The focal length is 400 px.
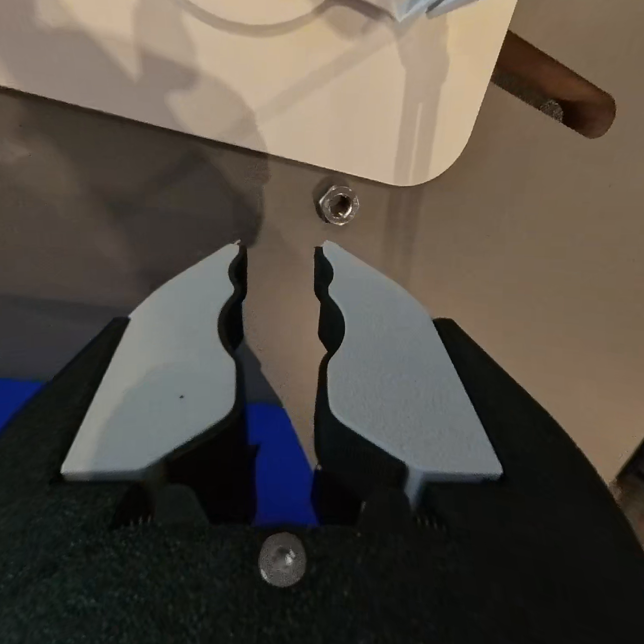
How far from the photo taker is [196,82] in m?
0.146

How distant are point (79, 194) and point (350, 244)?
0.123 m

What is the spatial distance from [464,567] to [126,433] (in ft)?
0.171

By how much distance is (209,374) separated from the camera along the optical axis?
0.078 meters

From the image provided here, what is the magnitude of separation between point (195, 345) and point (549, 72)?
20.4 centimetres

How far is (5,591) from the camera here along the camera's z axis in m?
0.049

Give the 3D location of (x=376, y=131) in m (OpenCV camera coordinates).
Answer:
(0.023, -0.084, 0.171)

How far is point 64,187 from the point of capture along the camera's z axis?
15.2cm

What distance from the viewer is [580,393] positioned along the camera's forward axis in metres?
0.273

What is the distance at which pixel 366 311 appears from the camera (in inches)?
3.78

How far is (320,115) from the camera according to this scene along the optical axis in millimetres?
163

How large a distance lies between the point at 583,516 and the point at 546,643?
0.83 inches

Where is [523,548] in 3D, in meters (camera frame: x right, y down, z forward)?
(0.026, 0.029, 0.059)

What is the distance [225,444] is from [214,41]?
0.491 feet

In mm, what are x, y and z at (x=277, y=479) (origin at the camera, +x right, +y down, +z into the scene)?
(-19, 60, 162)

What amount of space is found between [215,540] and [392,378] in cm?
4.2

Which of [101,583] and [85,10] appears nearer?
[101,583]

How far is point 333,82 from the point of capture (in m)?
0.159

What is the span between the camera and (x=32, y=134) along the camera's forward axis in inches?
5.56
